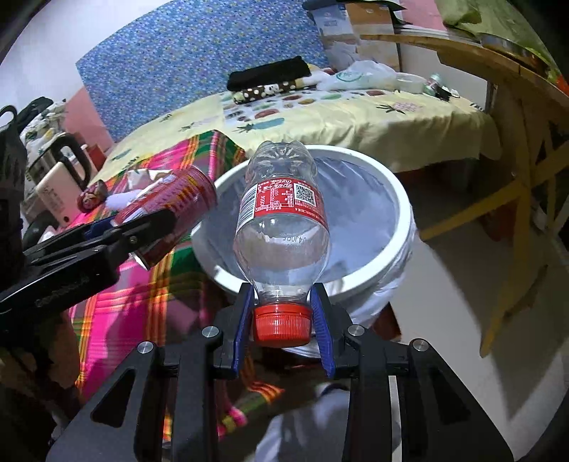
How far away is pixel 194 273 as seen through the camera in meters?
0.199

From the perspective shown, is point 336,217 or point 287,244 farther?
point 336,217

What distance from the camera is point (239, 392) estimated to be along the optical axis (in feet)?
0.557

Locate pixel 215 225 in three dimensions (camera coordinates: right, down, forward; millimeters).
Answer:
(-77, -12, 256)

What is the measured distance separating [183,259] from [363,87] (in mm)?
983

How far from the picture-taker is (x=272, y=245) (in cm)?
10.9

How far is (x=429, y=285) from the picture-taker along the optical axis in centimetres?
59.2

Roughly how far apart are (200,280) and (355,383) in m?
0.172

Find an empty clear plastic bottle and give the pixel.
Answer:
[282,227]

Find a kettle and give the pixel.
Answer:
[60,177]

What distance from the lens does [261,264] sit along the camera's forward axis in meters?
0.109

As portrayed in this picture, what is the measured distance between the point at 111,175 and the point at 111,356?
907 mm

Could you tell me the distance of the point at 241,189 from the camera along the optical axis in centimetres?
30.5

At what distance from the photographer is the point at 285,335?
89 mm

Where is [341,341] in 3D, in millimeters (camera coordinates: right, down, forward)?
(23, 39, 72)

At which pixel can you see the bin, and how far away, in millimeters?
(402, 213), 183 millimeters

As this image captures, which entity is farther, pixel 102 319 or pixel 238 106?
pixel 238 106

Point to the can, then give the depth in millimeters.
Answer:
(174, 210), 140 millimeters

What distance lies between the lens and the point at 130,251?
106 mm

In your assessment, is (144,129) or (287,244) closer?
(287,244)

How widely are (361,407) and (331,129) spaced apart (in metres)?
0.608
